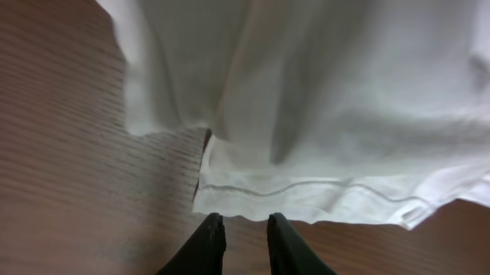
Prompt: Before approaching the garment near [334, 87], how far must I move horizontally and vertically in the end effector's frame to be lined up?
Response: right: 1.8 inches, up: 1.6 inches

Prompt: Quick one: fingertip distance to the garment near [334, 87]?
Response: roughly 3.2 inches

